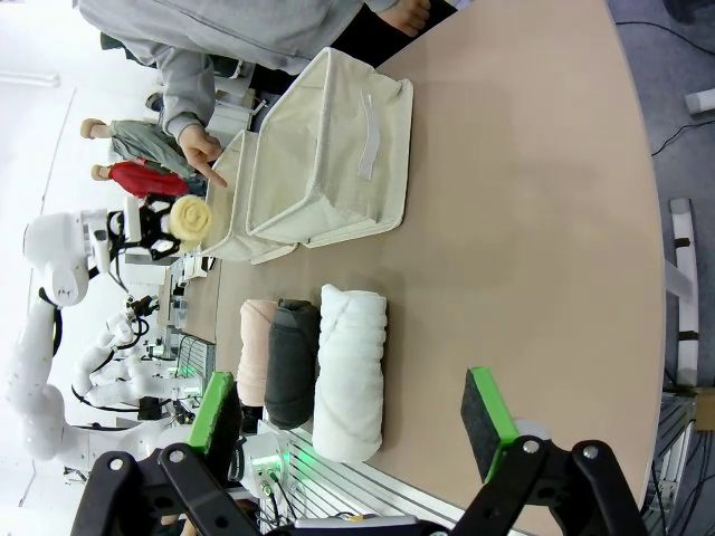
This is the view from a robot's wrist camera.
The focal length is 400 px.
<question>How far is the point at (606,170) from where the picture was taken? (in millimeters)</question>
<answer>Somewhere near 286mm.</answer>
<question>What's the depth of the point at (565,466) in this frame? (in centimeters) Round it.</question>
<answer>About 9cm from the camera.</answer>
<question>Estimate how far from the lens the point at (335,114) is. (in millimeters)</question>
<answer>I'd estimate 457mm.</answer>
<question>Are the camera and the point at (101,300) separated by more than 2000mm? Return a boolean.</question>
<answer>True</answer>
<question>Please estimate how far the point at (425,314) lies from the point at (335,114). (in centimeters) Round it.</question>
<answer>Best guess: 26cm.</answer>
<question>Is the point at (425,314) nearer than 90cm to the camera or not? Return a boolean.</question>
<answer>True</answer>
